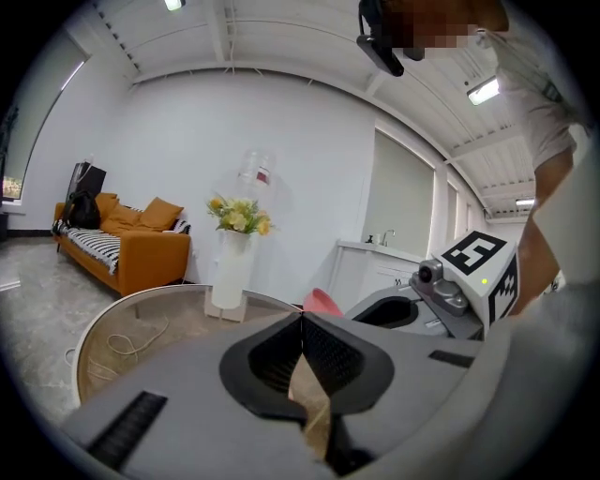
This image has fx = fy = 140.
* **estimated 3D distance, the surface at (284, 155) to the surface at (404, 266) (feet):** 5
* **distance camera to the surface at (284, 155) (feet):** 4
* **the surface at (345, 158) vs the surface at (404, 266) closest:** surface at (404, 266)
* **viewer distance to the surface at (314, 231) (feet):** 4
* **depth of the surface at (311, 251) (feet):** 4
* **the surface at (289, 151) depth estimate (feet):** 4
* **Distance (the surface at (289, 151), the surface at (311, 251)) (feet):** 3
* **viewer distance to the surface at (287, 180) (feet):** 4
